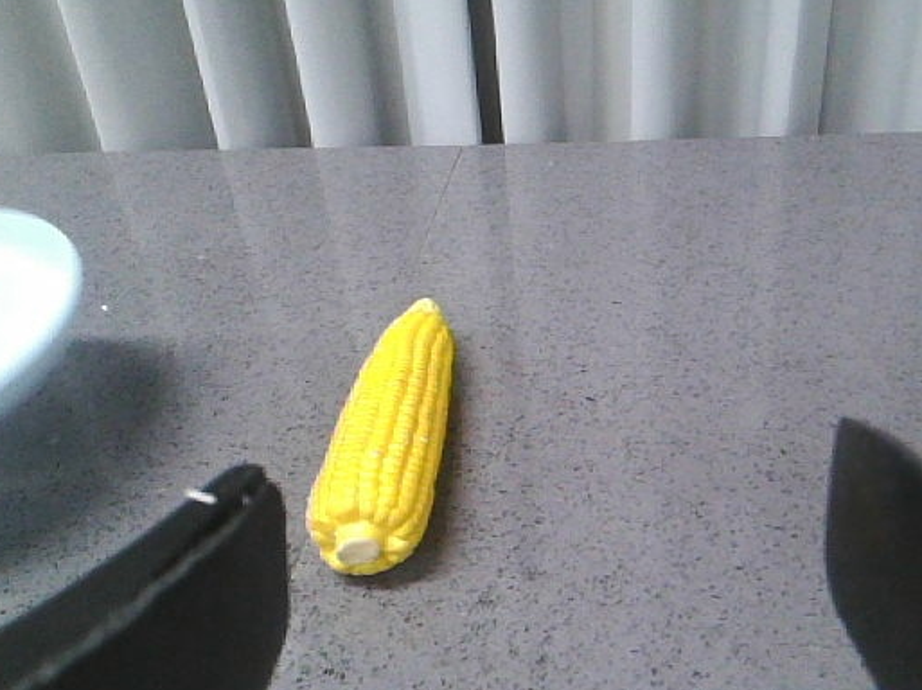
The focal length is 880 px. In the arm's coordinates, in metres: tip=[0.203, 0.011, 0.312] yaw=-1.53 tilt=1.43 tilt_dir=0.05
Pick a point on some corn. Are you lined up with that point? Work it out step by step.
Corn: pixel (385, 435)
Going straight down, the gripper lands: below the picture
Gap right in the picture ≈ -0.085 m
Gap up in the picture ≈ 0.210 m
Picture right, in the arm's axes = (cos(yaw), sin(yaw)) = (cos(-1.53), sin(-1.53)) = (0.041, -0.999)
Picture up, in the arm's axes = (-sin(yaw), cos(yaw)) = (0.999, 0.041)
Move = gap right × picture right + gap up × picture up = -0.085 × (0.041, -0.999) + 0.210 × (0.999, 0.041) = (0.206, 0.094) m
Goal = tip + move = (0.203, 0.011) + (0.206, 0.094) = (0.409, 0.105) m
Distance to move = √(0.206² + 0.094²) = 0.226 m
Lined up (within 0.02 m)? 0.226 ≥ 0.02, so no
